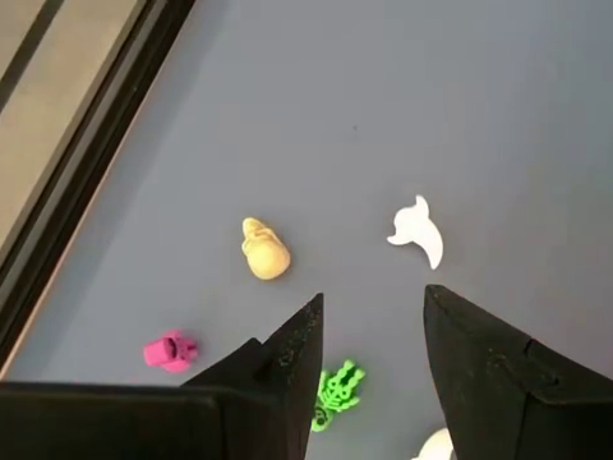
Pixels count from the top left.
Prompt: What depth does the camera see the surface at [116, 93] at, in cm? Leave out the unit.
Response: 24.3

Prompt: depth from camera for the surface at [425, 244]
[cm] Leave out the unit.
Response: 19.7

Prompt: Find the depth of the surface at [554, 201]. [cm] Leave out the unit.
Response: 19.4

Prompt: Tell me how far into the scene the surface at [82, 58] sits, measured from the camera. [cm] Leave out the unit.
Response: 109.3

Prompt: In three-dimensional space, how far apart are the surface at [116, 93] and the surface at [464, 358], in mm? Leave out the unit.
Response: 240

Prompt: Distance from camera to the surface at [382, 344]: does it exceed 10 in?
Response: Nope

